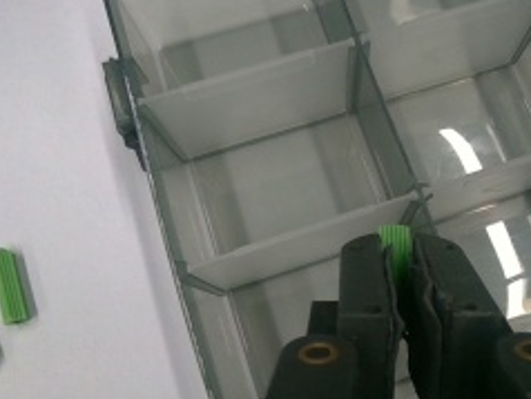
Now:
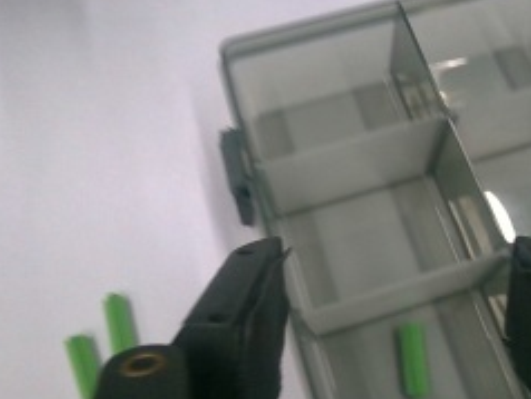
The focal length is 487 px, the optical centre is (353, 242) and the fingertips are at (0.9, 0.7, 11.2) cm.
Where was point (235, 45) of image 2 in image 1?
out of view
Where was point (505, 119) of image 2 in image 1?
[430, 46]
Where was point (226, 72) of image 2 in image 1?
out of view
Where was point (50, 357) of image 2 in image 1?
out of view
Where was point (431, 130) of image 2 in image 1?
[344, 59]
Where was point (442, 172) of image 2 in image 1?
[363, 107]
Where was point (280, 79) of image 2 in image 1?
[188, 3]
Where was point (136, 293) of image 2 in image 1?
[28, 248]
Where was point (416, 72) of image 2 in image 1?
out of view
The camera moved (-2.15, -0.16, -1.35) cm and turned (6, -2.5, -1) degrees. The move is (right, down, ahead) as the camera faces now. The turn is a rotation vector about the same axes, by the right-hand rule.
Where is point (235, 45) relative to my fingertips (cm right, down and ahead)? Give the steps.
Match in image 1: out of view, so can't triangulate
Depth ≈ 16.4 cm
Right of the camera = (x - centre x) · depth / focal length = (235 - 353) · 16.4 / 487 = -4.0 cm
Down from the camera = (y - centre y) · depth / focal length = (45 - 242) · 16.4 / 487 = -6.6 cm
From the fingertips = (right, down, depth) - fingertips = (-4.0, -6.6, 16.4) - (0.9, 0.7, 11.2) = (-4.9, -7.3, 5.2) cm
Between the fingers? no
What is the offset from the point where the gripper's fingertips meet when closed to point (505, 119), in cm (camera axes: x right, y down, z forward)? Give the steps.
Match in image 1: (430, 46)
Lens distortion: small
Without the rotation = (430, 46) rotated by (-6, 2.5, 1) degrees = (452, 103)
Disparity in x = 452 - 505 = -53 px
Pixels from centre = 452 - 353 = 99 px
Depth = (focal length · move right - pixels from centre · move ahead) / disparity = (487 · (-2.15) - 99 · (-1.35)) / (-53) = (-1047.05 - (-133.65)) / (-53) = -913.4 / (-53) = 17.2 cm
Right of the camera = (x - centre x) · depth / focal length = (505 - 353) · 17.2 / 487 = 5.4 cm
Down from the camera = (y - centre y) · depth / focal length = (119 - 242) · 17.2 / 487 = -4.3 cm
From the fingertips = (right, down, depth) - fingertips = (5.4, -4.3, 17.2) - (0.9, 0.7, 11.2) = (4.5, -5.0, 6.0) cm
Between the fingers? no
